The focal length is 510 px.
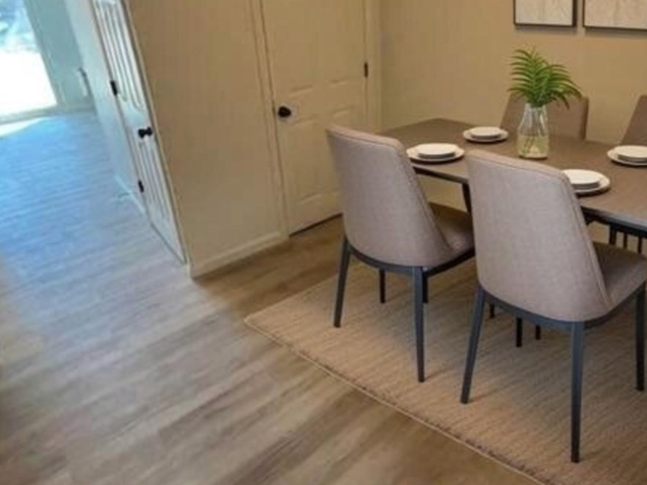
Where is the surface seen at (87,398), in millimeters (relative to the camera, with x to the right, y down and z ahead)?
(-971, 632, 2288)

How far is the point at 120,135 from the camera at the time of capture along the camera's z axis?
3.75 m

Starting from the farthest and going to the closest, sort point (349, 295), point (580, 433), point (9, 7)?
point (9, 7), point (349, 295), point (580, 433)

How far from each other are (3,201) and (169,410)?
3250 millimetres

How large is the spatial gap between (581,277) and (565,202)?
272 mm

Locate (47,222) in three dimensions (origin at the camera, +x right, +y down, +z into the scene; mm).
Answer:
(-2057, -171, 3988)

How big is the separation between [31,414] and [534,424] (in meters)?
1.97

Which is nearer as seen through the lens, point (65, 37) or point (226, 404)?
point (226, 404)

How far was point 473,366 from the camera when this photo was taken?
201 cm

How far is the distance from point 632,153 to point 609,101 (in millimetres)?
604

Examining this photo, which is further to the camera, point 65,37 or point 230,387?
point 65,37

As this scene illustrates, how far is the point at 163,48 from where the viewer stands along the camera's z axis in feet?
8.39

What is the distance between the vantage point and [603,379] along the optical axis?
2047 millimetres

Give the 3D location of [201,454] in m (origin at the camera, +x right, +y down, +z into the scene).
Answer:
(-0.43, 0.74, 1.96)

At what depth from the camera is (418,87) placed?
3.32m

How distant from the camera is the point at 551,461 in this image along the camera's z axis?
1.77 meters

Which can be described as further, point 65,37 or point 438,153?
point 65,37

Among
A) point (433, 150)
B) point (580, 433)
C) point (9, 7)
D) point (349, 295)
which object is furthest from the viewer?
point (9, 7)

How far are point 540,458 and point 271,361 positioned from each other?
3.77ft

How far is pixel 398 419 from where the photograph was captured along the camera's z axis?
2.01 metres

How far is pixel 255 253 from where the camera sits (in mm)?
3310

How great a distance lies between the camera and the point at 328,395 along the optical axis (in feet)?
7.08

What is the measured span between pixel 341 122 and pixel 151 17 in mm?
1435
